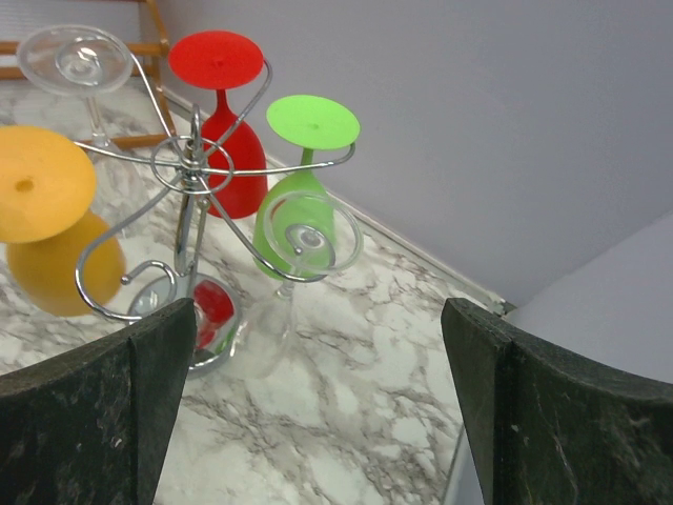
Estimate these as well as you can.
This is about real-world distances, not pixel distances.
From point x=524, y=346, how far is point x=51, y=462? Use a full sentence.
Point x=524, y=346 and point x=51, y=462 sit about 98 mm from each other.
From point x=600, y=305, how far is point x=533, y=331? Use a full sentence.
Point x=600, y=305 and point x=533, y=331 sit about 138 mm from each other.
From point x=538, y=405, how far is point x=299, y=104? Use a full sentence.
Point x=538, y=405 and point x=299, y=104 sit about 312 mm from each other.
Point x=600, y=305 — depth? Use a full sentence.
Relative to the camera, point x=600, y=305 sits at a depth of 552 mm.
How far does point x=524, y=346 lie from the point of view of this shot? Use a full sentence.
By my estimate, point x=524, y=346 is 96 mm from the camera.
